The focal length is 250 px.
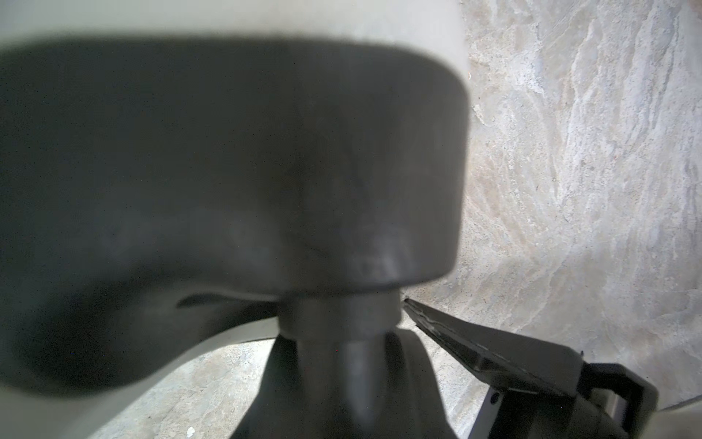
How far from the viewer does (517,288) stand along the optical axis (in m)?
0.276

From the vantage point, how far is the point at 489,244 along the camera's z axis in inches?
10.74

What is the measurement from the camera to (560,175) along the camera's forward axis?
284mm

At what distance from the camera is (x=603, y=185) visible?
0.290m

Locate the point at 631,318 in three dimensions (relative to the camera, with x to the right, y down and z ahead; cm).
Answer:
(34.9, 9.6, 29.3)

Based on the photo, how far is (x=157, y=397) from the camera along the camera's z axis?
231 mm

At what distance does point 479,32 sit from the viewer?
0.273 metres

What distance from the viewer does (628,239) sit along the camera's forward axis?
294mm

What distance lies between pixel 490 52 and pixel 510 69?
2.8 cm

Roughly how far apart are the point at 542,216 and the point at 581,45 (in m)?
0.194

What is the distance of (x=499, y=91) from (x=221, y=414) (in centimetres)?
43.0

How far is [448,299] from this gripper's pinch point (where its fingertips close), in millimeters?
210

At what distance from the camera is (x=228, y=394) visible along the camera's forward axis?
0.239 metres

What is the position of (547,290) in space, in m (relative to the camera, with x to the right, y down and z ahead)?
(0.237, 0.062, 0.281)

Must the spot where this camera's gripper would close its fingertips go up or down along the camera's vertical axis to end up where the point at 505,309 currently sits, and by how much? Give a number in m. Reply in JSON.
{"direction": "down", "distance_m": 0.030}

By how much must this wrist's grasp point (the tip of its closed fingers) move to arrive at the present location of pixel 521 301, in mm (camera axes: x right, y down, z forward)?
(206, 22, 183)

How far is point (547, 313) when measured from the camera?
0.280 metres

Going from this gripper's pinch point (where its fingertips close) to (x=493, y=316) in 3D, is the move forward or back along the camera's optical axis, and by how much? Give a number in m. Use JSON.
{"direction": "forward", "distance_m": 0.178}

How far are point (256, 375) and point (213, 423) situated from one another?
0.058 meters

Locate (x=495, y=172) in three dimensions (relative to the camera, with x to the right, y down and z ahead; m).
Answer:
(0.175, -0.062, 0.274)

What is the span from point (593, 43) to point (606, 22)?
0.029 m

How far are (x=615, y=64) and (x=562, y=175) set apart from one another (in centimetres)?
14.3
